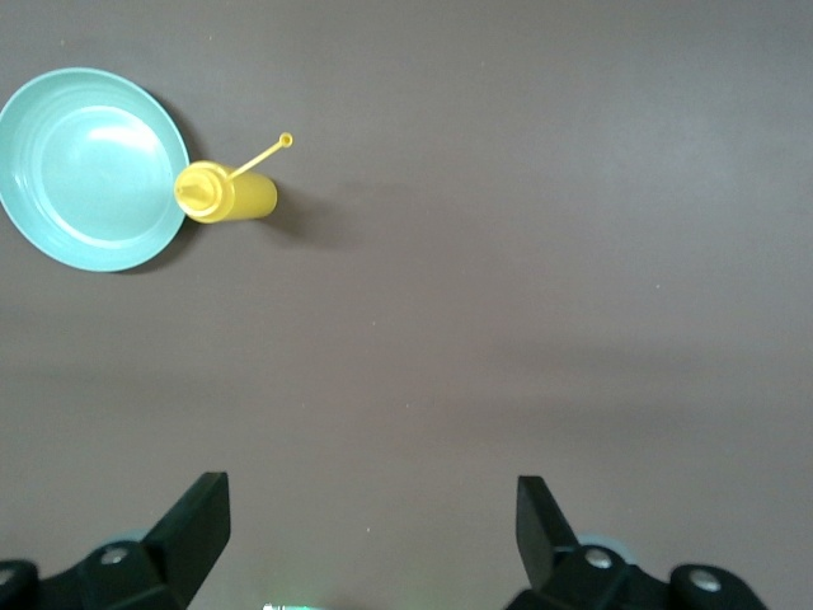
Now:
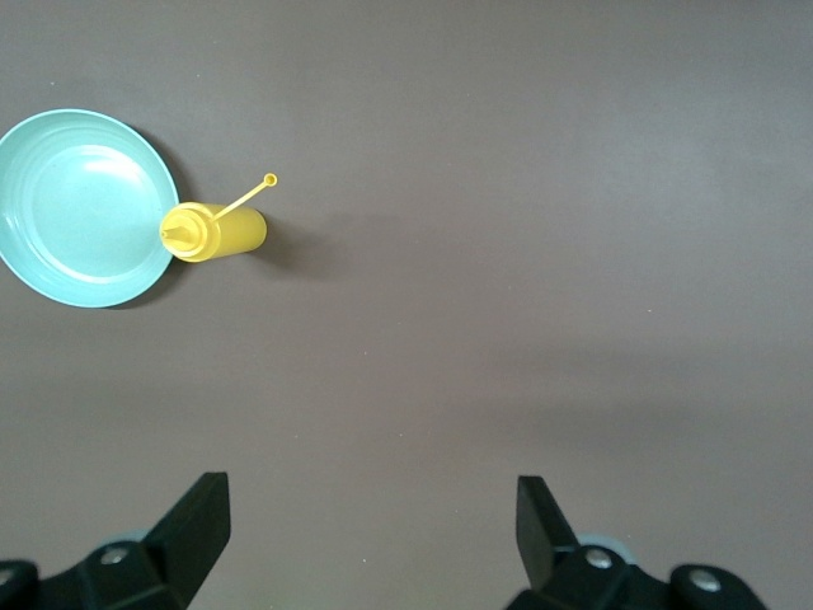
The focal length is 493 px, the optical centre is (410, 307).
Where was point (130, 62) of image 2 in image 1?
[141, 23]
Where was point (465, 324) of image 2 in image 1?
[474, 296]
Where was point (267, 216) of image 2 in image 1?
[277, 183]
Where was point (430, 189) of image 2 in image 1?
[441, 159]
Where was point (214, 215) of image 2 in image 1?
[228, 175]
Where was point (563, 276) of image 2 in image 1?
[572, 250]
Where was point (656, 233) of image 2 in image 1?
[666, 208]
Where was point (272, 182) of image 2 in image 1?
[287, 142]
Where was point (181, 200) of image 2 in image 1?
[192, 162]
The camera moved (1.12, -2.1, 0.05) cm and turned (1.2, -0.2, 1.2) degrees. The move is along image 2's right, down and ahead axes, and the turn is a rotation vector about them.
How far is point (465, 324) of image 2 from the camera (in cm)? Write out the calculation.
Same point in image 1: (474, 296)
Lens distortion: small
With the camera's turn undone = (474, 296) rotated by (-1.2, 0.2, -1.2) degrees = (476, 305)
Parallax in y = 305 - 324 = -19 px
Pixels from centre = 305 - 307 = -2 px
Depth = (focal length * move down - pixels from centre * move ahead) / parallax = (493 * (-2.1) - (-2) * 0.05) / (-19) = (-1035.3 - (-0.1)) / (-19) = -1035.2 / (-19) = 54.5 cm
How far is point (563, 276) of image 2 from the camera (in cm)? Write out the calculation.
Same point in image 1: (572, 250)
Lens distortion: small
With the camera's turn undone = (572, 250) rotated by (-1.2, 0.2, -1.2) degrees = (572, 257)
Parallax in y = 257 - 276 = -19 px
Pixels from centre = 257 - 307 = -50 px
Depth = (focal length * move down - pixels from centre * move ahead) / parallax = (493 * (-2.1) - (-50) * 0.05) / (-19) = (-1035.3 - (-2.5)) / (-19) = -1032.8 / (-19) = 54.4 cm
